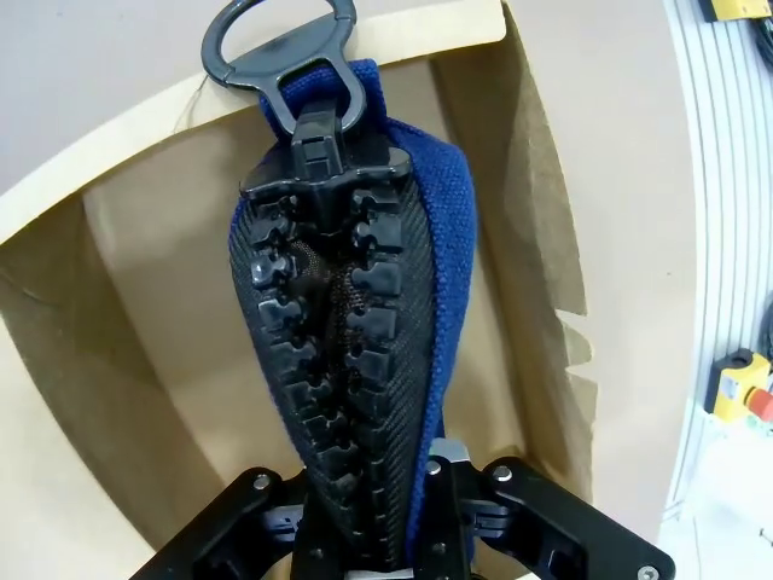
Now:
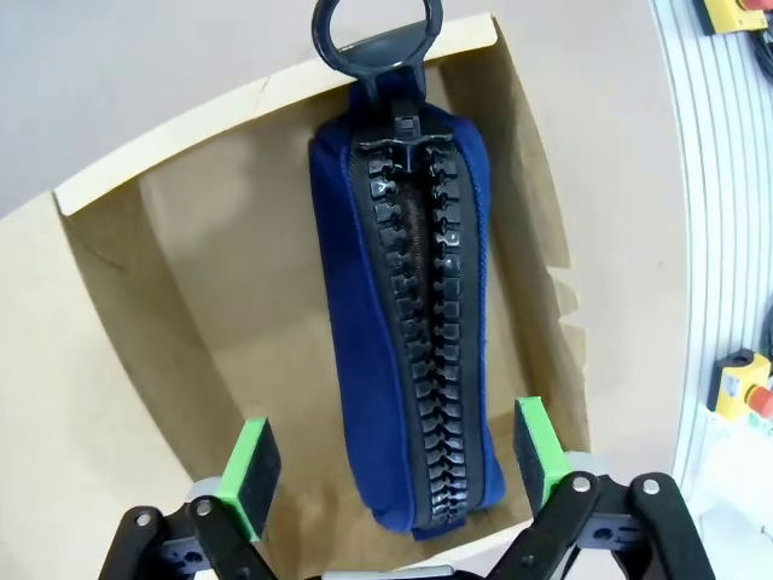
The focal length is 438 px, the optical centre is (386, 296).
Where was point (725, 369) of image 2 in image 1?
[724, 370]
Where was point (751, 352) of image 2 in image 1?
[750, 352]
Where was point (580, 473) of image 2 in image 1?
on the gripper
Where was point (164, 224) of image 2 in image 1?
[110, 244]
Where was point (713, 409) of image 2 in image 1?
[710, 410]
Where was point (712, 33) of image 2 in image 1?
[713, 20]
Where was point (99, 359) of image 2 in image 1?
[34, 417]
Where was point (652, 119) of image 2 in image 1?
[663, 113]
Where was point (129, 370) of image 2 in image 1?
[68, 429]
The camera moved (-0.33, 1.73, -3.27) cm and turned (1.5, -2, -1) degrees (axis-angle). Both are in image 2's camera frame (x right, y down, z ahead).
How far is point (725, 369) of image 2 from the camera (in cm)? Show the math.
Same point in image 1: (724, 370)
Lens distortion: too large to triangulate
Depth by eye: about 45.4 cm
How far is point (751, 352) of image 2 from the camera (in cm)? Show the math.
Same point in image 1: (750, 352)
Lens distortion: too large to triangulate
Depth by eye: about 46.8 cm
